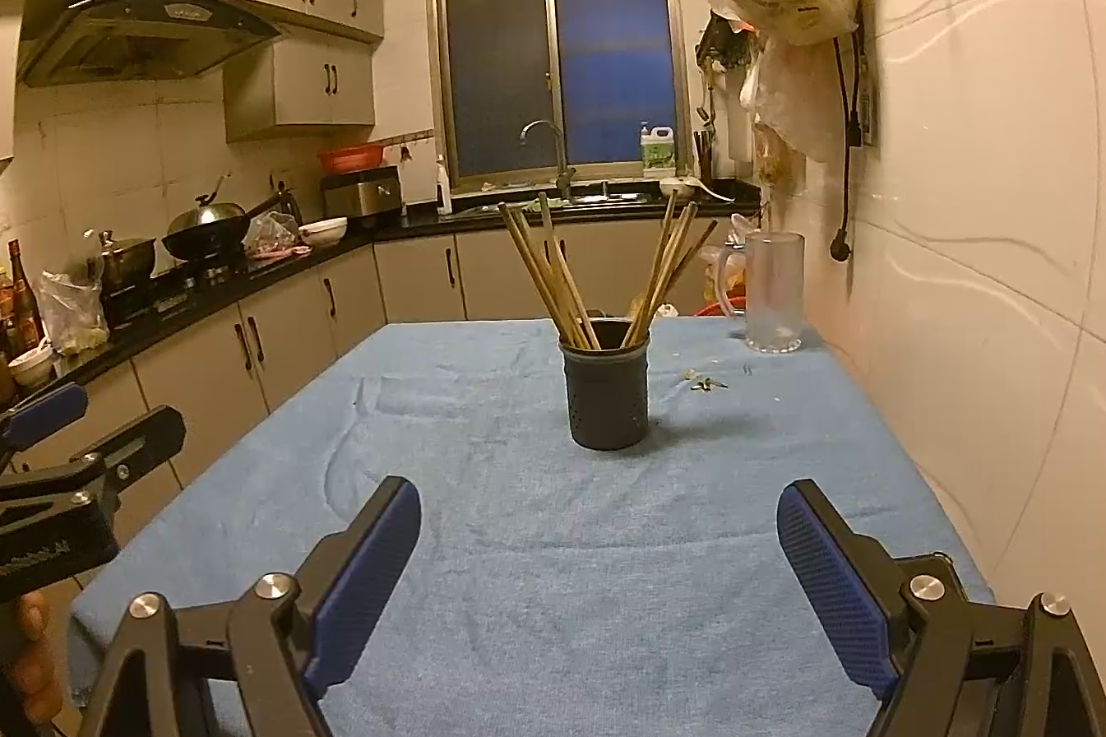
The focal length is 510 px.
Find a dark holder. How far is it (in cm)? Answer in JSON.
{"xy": [603, 382], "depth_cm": 43.1}
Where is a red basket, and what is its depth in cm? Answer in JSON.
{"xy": [365, 155], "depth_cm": 197.5}
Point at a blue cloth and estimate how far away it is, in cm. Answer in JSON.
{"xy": [598, 642], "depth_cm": 25.7}
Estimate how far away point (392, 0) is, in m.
1.896
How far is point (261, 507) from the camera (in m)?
0.368
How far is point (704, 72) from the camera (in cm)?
184.2
